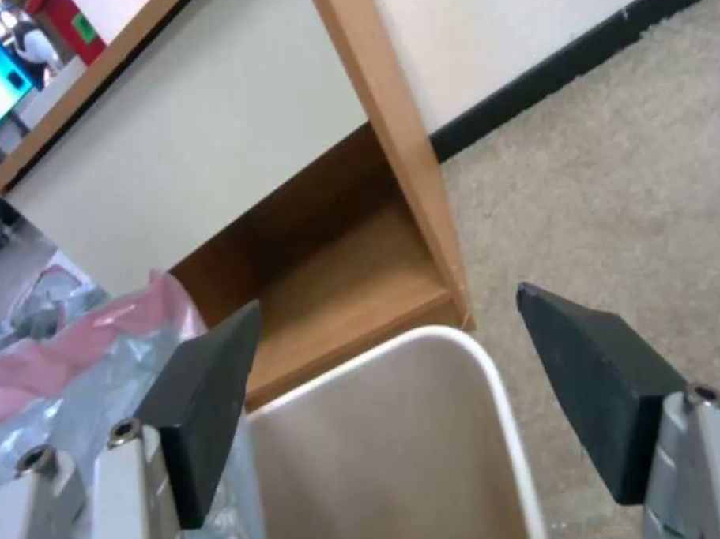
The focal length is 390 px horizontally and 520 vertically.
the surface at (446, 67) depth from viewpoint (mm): 678
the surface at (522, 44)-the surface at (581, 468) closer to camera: surface at (581, 468)
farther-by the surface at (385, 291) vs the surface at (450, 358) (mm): 362
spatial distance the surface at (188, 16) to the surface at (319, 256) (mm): 432
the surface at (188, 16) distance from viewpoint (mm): 331
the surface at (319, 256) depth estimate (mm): 730
